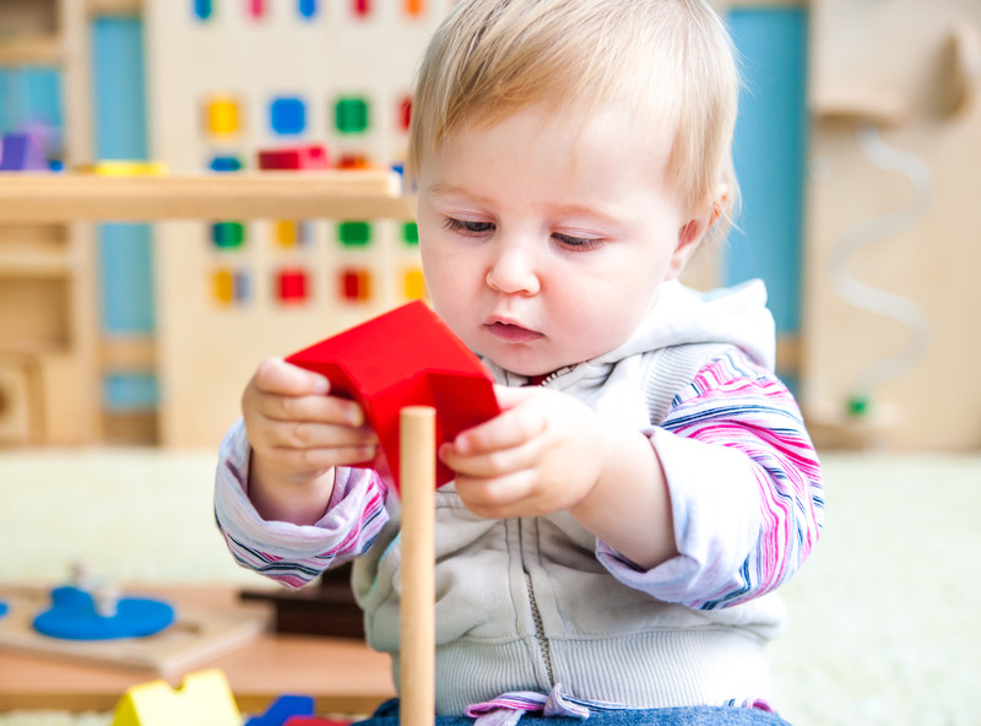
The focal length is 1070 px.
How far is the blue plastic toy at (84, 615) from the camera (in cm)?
110.6
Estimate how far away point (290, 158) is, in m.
1.02
